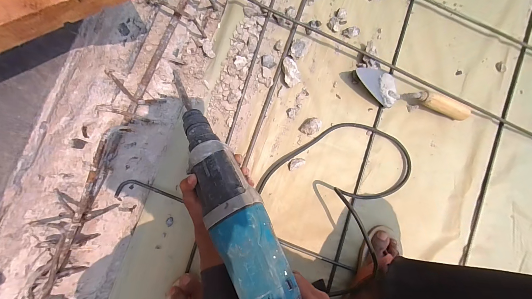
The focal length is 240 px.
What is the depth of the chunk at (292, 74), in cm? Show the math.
Opposite edges: (287, 56), (291, 87)
Physical size ≈ 6.7 cm
Size in the image = sqrt((291 - 287)^2 + (87 - 56)^2) = 31 px
Depth = focal length * physical size / size in the image = 240 * 6.7 / 31 = 51.9 cm
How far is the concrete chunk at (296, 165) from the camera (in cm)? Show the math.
Opposite edges: (287, 166), (305, 160)
Physical size ≈ 4.1 cm
Size in the image = sqrt((305 - 287)^2 + (166 - 160)^2) = 19 px
Depth = focal length * physical size / size in the image = 240 * 4.1 / 19 = 51.8 cm
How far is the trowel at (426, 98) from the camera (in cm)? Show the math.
Opposite edges: (355, 71), (468, 117)
Physical size ≈ 26.2 cm
Size in the image = sqrt((468 - 355)^2 + (117 - 71)^2) = 122 px
Depth = focal length * physical size / size in the image = 240 * 26.2 / 122 = 51.5 cm
